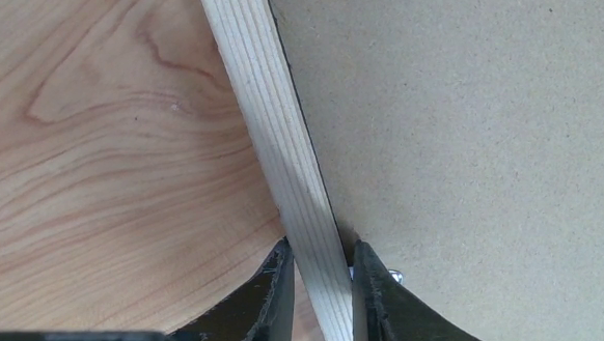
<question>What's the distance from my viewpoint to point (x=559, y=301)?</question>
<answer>The depth is 171 mm.</answer>
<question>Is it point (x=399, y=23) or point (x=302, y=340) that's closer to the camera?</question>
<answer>Going with point (x=399, y=23).</answer>
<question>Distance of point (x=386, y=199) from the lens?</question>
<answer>Its depth is about 149 mm.</answer>
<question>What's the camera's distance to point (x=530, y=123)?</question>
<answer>143 mm.</answer>
